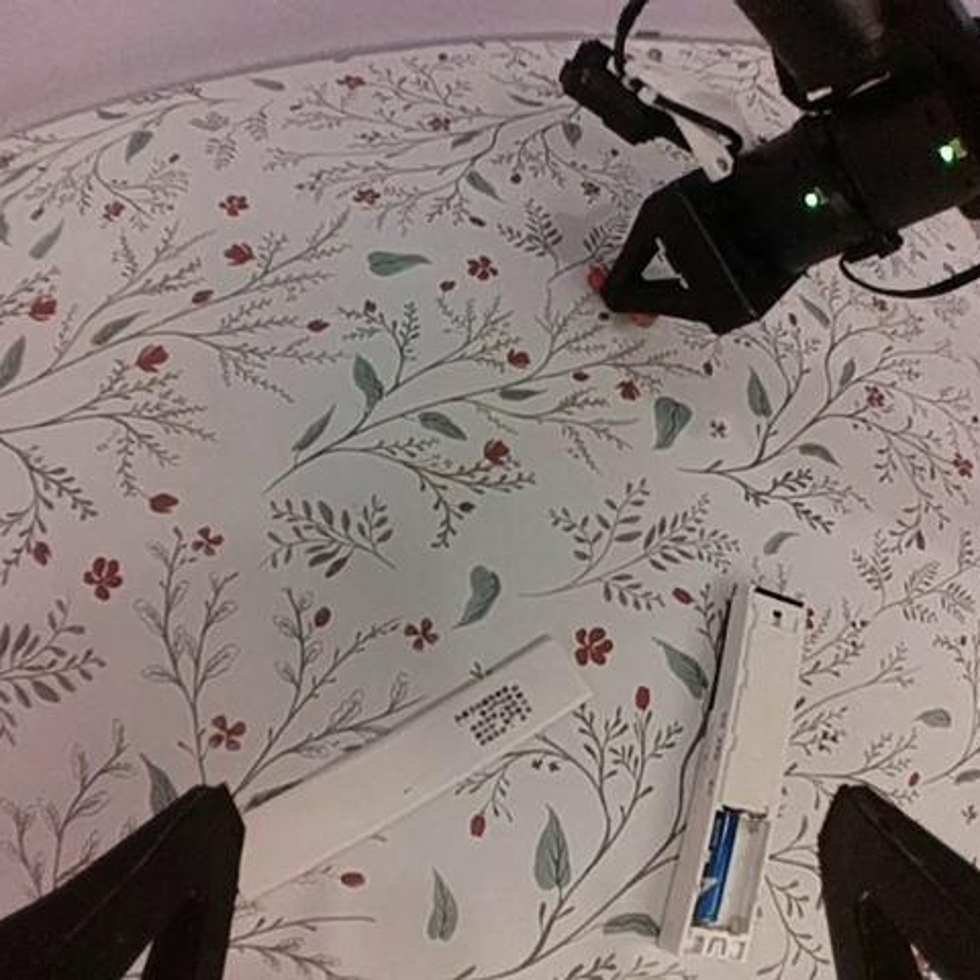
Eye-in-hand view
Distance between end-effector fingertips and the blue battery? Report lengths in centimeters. around 17.3 centimetres
